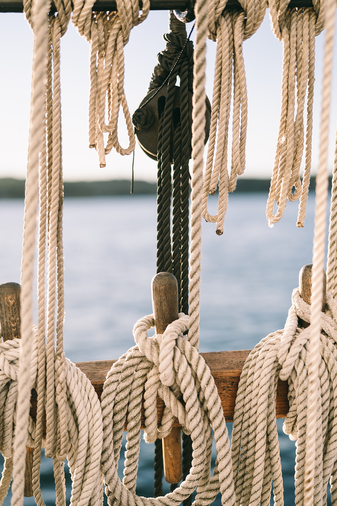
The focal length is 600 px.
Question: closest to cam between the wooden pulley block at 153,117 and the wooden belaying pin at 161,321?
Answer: the wooden belaying pin

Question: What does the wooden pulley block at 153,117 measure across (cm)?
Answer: approximately 16.3cm

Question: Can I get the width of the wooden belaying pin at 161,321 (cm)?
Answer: approximately 4.7cm

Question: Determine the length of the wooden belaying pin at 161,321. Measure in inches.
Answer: approximately 15.3in

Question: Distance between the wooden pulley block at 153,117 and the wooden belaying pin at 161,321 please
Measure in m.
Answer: approximately 0.452m

